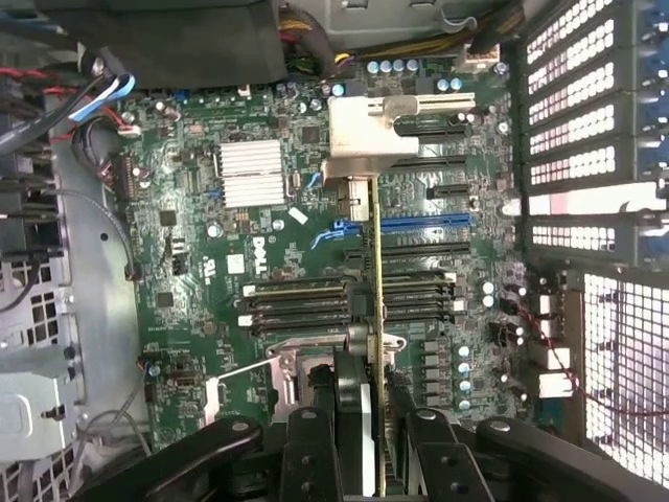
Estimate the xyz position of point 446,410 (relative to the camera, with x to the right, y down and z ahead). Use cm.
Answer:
(8.5, 11.6, 30.8)

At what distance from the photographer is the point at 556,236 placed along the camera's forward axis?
0.858 ft

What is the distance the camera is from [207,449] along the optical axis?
90mm

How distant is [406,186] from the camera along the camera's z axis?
0.295 meters

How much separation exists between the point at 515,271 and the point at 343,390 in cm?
22.0

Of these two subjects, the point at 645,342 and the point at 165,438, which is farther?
the point at 165,438

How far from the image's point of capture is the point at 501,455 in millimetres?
95

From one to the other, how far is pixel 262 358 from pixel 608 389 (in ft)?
0.744

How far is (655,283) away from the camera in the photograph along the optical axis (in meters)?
0.208

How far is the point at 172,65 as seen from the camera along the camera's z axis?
226 millimetres

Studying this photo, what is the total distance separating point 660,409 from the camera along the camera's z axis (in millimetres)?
212

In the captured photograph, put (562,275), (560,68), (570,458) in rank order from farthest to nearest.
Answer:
1. (562,275)
2. (560,68)
3. (570,458)

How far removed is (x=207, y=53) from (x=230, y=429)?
19.4 centimetres

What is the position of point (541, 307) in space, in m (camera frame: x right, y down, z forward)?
(0.148, 0.037, 0.291)

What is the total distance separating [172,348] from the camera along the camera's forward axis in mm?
299

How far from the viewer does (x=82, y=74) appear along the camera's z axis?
233 mm

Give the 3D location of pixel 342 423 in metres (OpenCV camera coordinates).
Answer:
(0.003, 0.050, 0.122)

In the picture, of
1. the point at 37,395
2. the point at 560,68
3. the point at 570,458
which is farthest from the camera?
the point at 560,68

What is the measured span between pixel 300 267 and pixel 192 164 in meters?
0.105

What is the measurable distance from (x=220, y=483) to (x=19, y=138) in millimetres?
195

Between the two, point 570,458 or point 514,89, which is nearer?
point 570,458

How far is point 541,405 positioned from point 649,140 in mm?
206

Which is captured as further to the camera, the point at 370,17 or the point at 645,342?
the point at 370,17
